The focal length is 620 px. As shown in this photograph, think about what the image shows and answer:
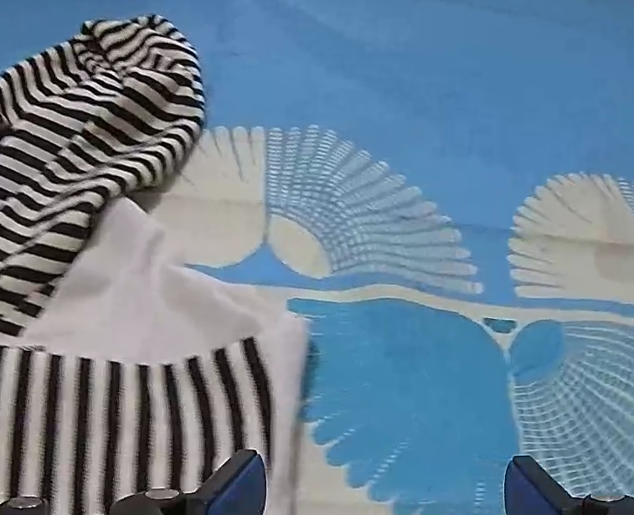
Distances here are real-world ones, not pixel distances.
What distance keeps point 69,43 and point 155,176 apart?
0.204 m

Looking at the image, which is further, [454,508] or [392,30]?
[392,30]

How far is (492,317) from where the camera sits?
0.367 metres

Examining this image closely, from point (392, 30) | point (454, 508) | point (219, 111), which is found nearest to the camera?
point (454, 508)

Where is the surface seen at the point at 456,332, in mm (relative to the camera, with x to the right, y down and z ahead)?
(81, 43, 356)

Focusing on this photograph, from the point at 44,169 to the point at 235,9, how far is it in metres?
0.304

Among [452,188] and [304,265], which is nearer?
[304,265]

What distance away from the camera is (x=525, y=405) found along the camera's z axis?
1.067 ft

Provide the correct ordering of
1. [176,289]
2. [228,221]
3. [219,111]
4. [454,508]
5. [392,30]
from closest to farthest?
[454,508], [176,289], [228,221], [219,111], [392,30]

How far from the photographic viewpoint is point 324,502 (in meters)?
0.279

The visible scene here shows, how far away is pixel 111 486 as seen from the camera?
27.1cm

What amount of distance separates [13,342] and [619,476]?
0.346 m

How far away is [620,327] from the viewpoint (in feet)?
1.218

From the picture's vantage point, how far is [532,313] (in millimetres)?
372

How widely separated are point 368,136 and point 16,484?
0.349 metres

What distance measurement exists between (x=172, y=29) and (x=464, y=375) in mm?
390

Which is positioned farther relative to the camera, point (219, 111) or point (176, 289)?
point (219, 111)

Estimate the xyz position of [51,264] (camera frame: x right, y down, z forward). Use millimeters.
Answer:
(-156, 1, 346)

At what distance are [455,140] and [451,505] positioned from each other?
0.988 ft

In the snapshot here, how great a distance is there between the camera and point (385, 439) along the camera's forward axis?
12.02 inches

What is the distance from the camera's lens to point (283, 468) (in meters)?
0.285

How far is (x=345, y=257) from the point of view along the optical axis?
1.275ft

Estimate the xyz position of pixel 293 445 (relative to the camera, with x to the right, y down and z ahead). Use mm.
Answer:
(-13, 92, 299)
